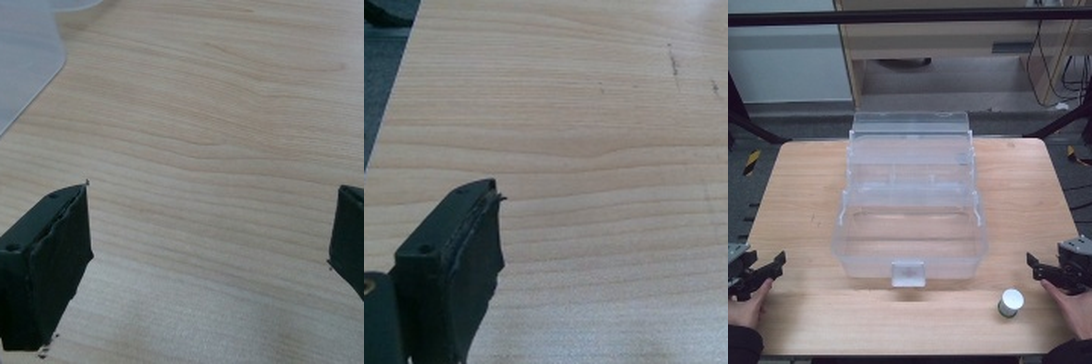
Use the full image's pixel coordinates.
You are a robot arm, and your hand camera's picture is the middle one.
How far is the surface at column 575, row 273 from the surface at column 478, row 200? Give it in cm. Reply in plain English.
Answer:
Looks like 7.5 centimeters.
How far is the surface at column 536, row 236 from the surface at column 436, row 60? Give it in cm. Reply in plain English.
Answer:
Looks like 12.3 centimeters.
How far is the surface at column 430, row 260 from the surface at column 507, row 10? Give it in cm. Reply in plain English.
Answer:
Looks like 22.4 centimeters.
What's the distance from my viewpoint to the surface at column 575, row 273? Give it in cm. Reply in plain English.
Answer:
15.3 centimeters or so.
Looking at this photo, would you say the surface at column 507, row 10 is nearer to the camera than the surface at column 536, row 236?
Answer:
no
How far back from the lens is the surface at column 478, row 200? Give it in cm. Reply in plain English.
Answer:
9.0 centimeters.
